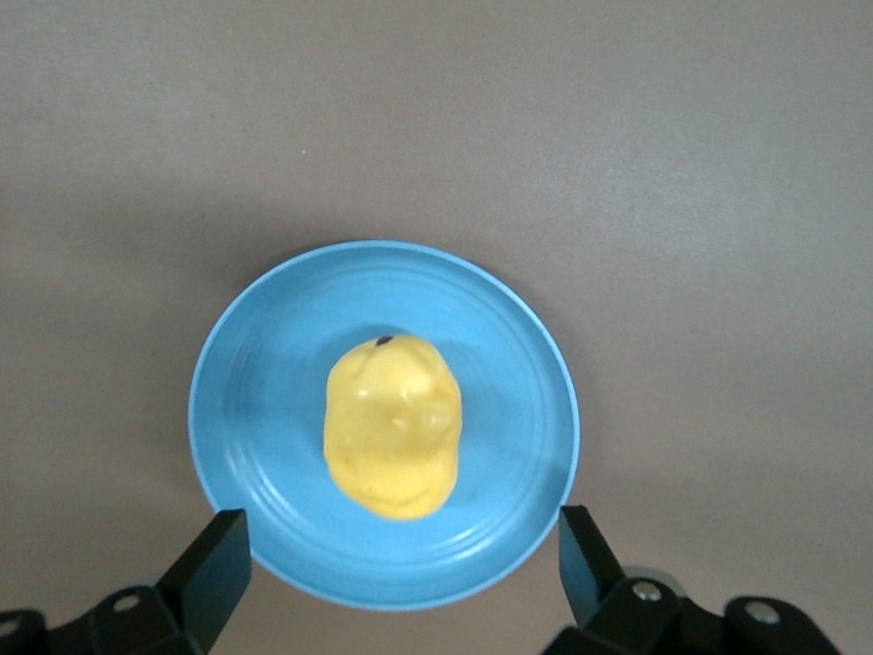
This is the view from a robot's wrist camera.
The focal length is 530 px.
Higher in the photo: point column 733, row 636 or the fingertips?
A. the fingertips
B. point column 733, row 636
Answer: A
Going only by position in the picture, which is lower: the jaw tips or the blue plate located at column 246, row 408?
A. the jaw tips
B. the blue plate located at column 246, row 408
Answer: A
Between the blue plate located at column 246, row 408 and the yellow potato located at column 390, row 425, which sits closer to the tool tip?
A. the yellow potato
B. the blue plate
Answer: A
